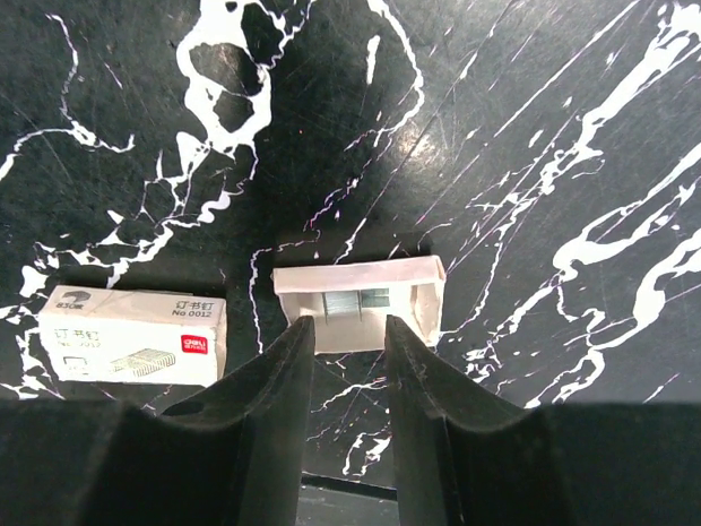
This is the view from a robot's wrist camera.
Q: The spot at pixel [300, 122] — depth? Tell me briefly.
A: The spot at pixel [300, 122] is at a depth of 11.9 centimeters.
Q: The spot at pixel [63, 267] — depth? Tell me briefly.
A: The spot at pixel [63, 267] is at a depth of 14.3 centimeters.
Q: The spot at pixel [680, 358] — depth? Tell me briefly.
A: The spot at pixel [680, 358] is at a depth of 19.7 centimeters.
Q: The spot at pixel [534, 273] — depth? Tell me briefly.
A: The spot at pixel [534, 273] is at a depth of 15.9 centimeters.
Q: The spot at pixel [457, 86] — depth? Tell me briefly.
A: The spot at pixel [457, 86] is at a depth of 11.5 centimeters.
